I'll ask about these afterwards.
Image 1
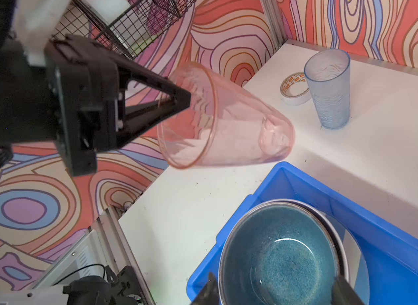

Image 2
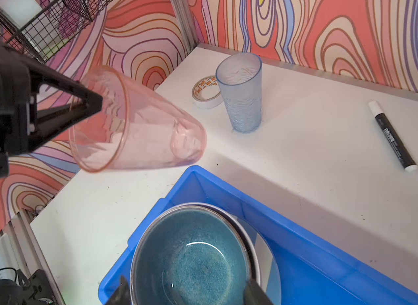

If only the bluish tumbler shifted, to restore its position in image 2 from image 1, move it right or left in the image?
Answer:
left
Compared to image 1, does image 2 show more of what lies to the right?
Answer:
yes
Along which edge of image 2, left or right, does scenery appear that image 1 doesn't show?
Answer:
right
